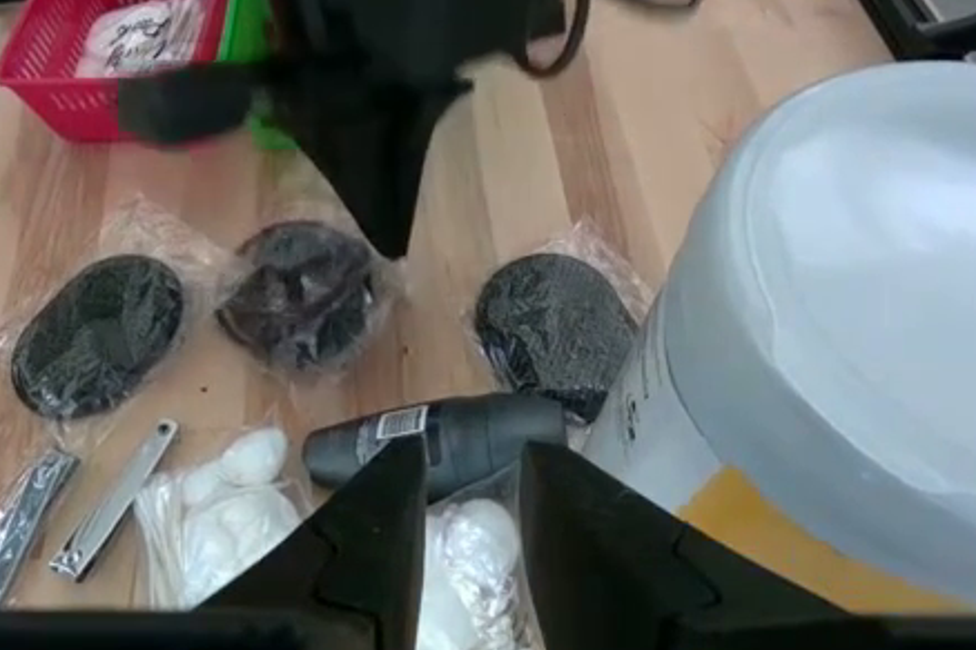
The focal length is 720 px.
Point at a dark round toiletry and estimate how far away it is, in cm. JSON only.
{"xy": [103, 332], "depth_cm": 36.3}
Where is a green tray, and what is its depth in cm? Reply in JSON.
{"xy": [248, 12], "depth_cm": 43.4}
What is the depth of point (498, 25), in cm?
21.9
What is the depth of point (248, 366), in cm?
35.9
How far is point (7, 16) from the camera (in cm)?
50.7
